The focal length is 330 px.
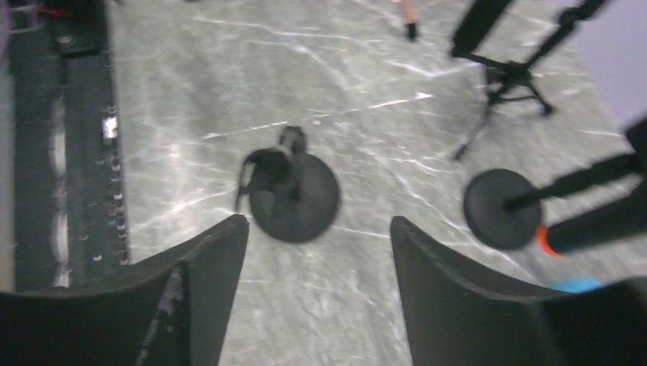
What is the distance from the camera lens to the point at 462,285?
0.071 metres

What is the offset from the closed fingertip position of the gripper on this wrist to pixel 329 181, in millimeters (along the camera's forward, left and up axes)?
(268, -5, 19)

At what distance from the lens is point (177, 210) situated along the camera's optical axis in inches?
15.87

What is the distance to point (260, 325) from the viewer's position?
37.4cm

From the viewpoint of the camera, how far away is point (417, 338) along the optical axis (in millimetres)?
103

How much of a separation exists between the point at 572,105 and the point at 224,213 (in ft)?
1.757

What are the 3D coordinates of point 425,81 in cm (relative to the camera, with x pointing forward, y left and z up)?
(49.2, -14.3, 14.8)

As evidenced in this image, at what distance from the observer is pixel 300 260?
0.399m

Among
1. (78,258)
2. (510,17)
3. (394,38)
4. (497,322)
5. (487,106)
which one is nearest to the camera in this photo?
(497,322)

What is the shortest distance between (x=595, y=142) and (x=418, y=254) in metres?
0.541

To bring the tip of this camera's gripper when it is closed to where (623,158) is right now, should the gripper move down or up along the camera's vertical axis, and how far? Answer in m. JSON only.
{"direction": "up", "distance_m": 0.038}

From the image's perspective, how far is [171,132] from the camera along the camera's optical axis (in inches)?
17.02

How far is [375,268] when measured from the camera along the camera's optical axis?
1.327 ft

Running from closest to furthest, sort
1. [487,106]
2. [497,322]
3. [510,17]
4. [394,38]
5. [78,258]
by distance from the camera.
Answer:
[497,322], [78,258], [487,106], [394,38], [510,17]

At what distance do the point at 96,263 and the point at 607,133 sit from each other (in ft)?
2.351

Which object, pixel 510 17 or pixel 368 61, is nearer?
pixel 368 61

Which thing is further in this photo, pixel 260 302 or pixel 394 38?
pixel 394 38

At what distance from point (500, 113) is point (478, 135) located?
5.3 cm

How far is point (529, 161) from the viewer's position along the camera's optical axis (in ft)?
1.537

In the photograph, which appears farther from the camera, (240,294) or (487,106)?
(487,106)

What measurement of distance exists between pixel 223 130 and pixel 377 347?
1.085 feet

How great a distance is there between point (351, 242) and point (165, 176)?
9.71 inches

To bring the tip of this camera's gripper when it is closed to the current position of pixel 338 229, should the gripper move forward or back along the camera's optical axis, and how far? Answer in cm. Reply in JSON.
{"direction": "forward", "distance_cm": 26.5}

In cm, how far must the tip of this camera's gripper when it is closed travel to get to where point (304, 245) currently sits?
26.2

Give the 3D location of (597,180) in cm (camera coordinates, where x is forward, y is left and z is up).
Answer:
(29.1, -23.8, 0.1)

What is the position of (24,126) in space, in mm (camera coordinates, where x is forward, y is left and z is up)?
(412, 384, 70)

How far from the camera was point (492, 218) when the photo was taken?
422 mm
